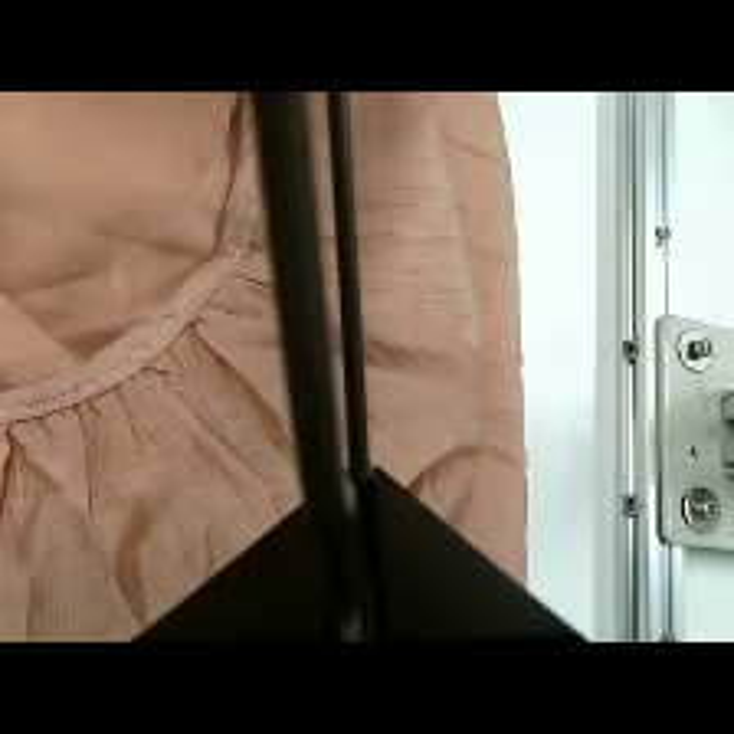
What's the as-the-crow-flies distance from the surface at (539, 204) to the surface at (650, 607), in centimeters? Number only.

17.6

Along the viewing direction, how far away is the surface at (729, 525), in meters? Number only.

0.335

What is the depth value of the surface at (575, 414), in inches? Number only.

13.0

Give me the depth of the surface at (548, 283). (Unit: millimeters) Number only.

337

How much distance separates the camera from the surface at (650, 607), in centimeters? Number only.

32.4

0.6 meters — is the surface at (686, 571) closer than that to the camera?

Yes

